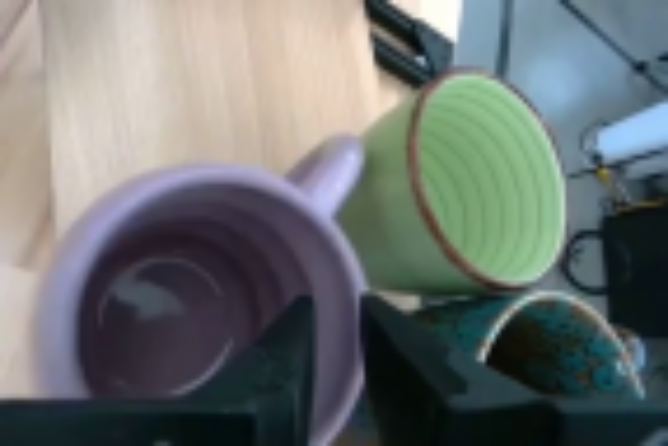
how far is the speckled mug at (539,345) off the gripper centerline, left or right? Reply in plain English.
The arm's lateral step to align the jaws with the speckled mug at (539,345) is 9.0 centimeters right.
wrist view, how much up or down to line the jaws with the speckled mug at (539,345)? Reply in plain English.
In the tool frame, the up-or-down offset from the tool line to the speckled mug at (539,345) is 5.0 centimeters down.
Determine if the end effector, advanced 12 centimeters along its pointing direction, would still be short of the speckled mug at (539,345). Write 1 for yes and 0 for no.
0
